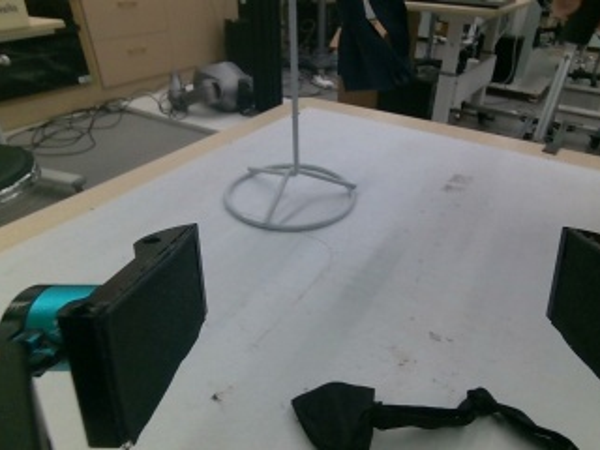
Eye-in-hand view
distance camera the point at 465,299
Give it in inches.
11.9 in
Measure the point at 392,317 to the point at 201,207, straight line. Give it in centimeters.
22.7 cm
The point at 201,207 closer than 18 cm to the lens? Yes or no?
no
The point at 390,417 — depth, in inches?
8.1 in
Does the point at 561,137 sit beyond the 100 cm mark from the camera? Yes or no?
yes
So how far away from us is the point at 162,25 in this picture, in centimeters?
281.0 cm
